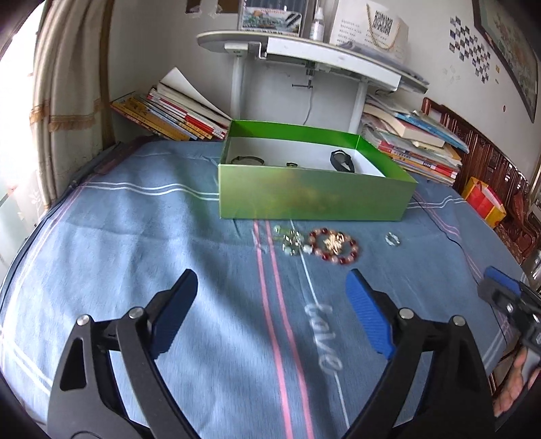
Prompt: Distance, the green box at [314, 194] to the spot at [274, 350]? No need to be exact. Reply in plain English.
Response: approx 172 millimetres

Prompt: The spot at [190, 275] closer than 58 millimetres to the lens?
Response: no

Prompt: What's the as-the-crow-flies distance from the spot at [201, 320] to the spot at [158, 310]? No need to be exact. Reply in plain English.
Response: Straight line: 93 millimetres.

Prompt: quick check: the green box at [314, 194] or the spot at [322, 327] closer to cam? Reply in plain English.
Response: The spot at [322, 327] is the nearer one.

